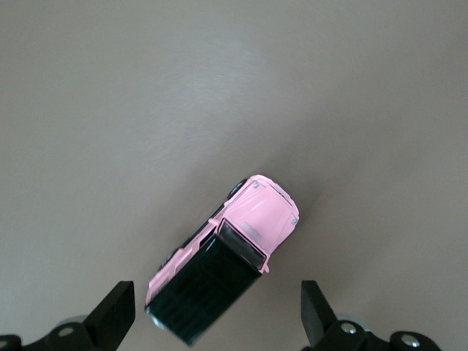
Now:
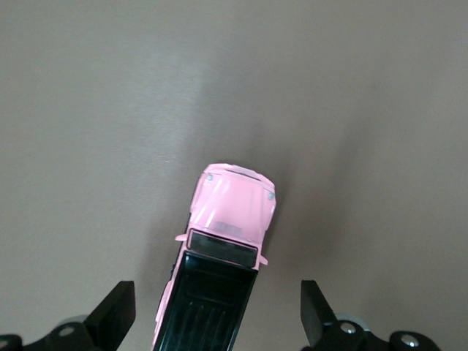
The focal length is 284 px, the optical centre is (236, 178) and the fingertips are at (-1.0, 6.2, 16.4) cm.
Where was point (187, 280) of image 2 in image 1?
[206, 256]
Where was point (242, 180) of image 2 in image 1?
[279, 199]
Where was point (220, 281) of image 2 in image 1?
[230, 268]
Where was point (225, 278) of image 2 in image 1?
[235, 268]
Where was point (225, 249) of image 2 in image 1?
[242, 246]
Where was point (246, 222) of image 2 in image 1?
[266, 232]
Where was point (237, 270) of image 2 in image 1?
[246, 265]
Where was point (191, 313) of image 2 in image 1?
[197, 283]
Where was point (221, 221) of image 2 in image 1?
[249, 223]
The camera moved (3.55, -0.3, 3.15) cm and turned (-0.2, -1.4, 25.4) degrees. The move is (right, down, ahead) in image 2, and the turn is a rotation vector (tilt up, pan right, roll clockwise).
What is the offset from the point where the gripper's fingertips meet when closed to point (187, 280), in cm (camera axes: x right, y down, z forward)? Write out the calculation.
Same point in image 1: (206, 256)
Lens distortion: small
Corrected for the turn = (206, 256) rotated by (0.2, 1.4, -25.4) degrees = (249, 259)
Shift in x = 249 - 187 = 62 px
Pixels from centre = 249 - 236 = 13 px
Depth = (focal length * move right - pixels from centre * move ahead) / shift = (284 * 3.55 - 13 * 3.15) / 62 = (1008.2 - 40.95) / 62 = 967.25 / 62 = 15.6 cm
Right of the camera = (x - centre x) * depth / focal length = (187 - 236) * 15.6 / 284 = -2.7 cm
Down from the camera = (y - centre y) * depth / focal length = (280 - 178) * 15.6 / 284 = 5.6 cm
Offset = (right, down, depth) - fingertips = (-2.7, 5.6, 15.6) - (-1.0, 6.2, 16.4) = (-1.7, -0.6, -0.8) cm
If I closed now, would that point be between the fingertips? yes
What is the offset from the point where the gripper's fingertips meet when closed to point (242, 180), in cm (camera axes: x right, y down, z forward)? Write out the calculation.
Same point in image 1: (279, 199)
Lens distortion: small
Corrected for the turn = (279, 199) rotated by (0.2, 1.4, -25.4) degrees = (291, 176)
Shift in x = 291 - 242 = 49 px
Pixels from centre = 291 - 236 = 55 px
Depth = (focal length * move right - pixels from centre * move ahead) / shift = (284 * 3.55 - 55 * 3.15) / 49 = (1008.2 - 173.25) / 49 = 834.95 / 49 = 17.0 cm
Right of the camera = (x - centre x) * depth / focal length = (242 - 236) * 17.0 / 284 = 0.4 cm
Down from the camera = (y - centre y) * depth / focal length = (180 - 178) * 17.0 / 284 = 0.1 cm
Offset = (right, down, depth) - fingertips = (0.4, 0.1, 17.0) - (-1.0, 6.2, 16.4) = (1.4, -6.1, 0.6) cm
If I closed now, would that point be between the fingertips? no
